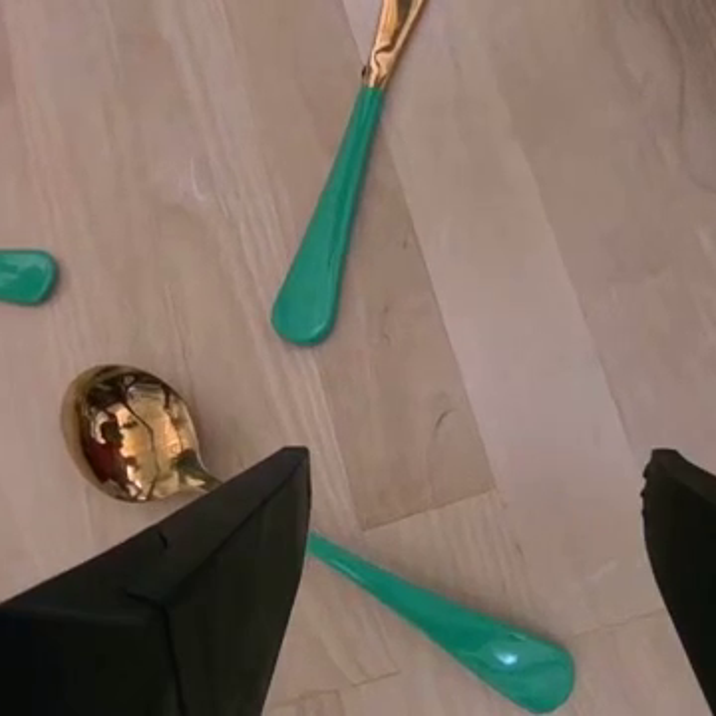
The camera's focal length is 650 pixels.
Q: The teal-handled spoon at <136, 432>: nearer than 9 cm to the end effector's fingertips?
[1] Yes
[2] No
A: [2] No
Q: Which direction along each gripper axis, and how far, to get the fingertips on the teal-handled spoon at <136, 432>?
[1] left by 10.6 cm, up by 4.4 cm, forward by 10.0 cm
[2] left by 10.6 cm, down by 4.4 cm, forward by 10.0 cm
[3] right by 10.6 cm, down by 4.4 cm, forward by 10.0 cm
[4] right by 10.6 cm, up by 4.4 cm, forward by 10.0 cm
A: [2] left by 10.6 cm, down by 4.4 cm, forward by 10.0 cm
